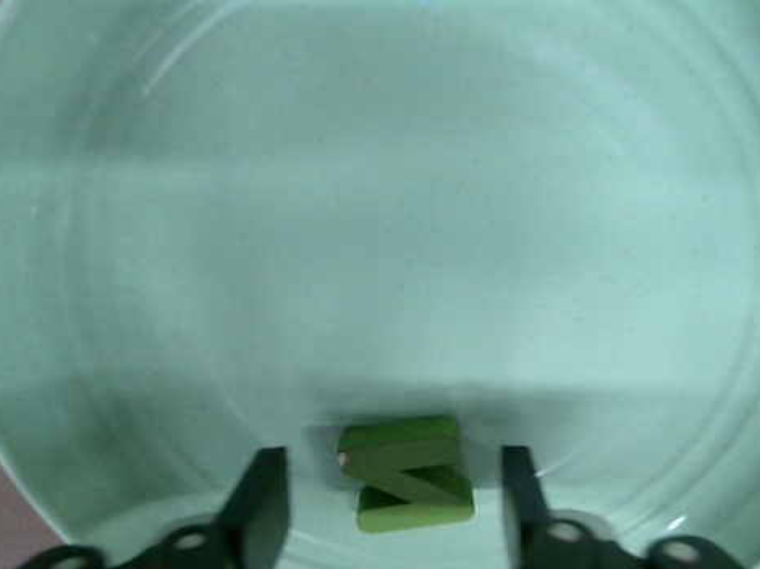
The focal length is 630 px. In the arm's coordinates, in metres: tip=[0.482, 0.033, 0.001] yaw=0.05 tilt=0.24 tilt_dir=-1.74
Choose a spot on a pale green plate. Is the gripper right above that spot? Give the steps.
Pale green plate: pixel (521, 147)
Going straight down, the gripper lands at: (392, 475)
Error right in the picture ≈ 0.030 m
Error up in the picture ≈ 0.087 m
Picture right, in the arm's axes = (cos(yaw), sin(yaw)) = (cos(0.05), sin(0.05)) = (0.999, 0.050)
Picture up, in the arm's axes = (-sin(yaw), cos(yaw)) = (-0.050, 0.999)
Move = error right × picture right + error up × picture up = 0.030 × (0.999, 0.050) + 0.087 × (-0.050, 0.999) = (0.026, 0.088) m
Target = tip + move = (0.482, 0.033) + (0.026, 0.088) = (0.508, 0.121) m
Distance to move = √(0.026² + 0.088²) = 0.092 m
Lined up (within 0.02 m)? 0.092 ≥ 0.02, so no
